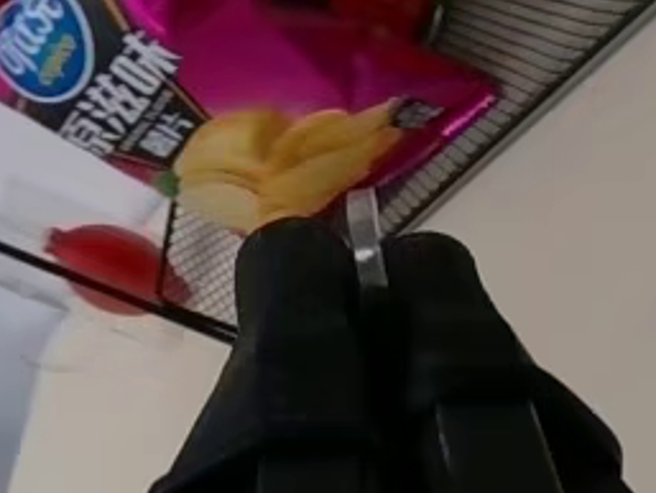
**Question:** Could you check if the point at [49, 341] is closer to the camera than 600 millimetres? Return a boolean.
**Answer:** False

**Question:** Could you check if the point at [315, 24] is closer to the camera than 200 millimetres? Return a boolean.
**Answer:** False

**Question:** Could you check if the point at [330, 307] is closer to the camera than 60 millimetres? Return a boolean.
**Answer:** False

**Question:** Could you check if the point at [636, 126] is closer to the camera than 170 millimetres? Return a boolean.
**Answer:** False

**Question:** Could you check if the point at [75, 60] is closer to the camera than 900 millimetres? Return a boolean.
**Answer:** True

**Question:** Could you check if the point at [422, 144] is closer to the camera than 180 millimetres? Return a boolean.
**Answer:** False

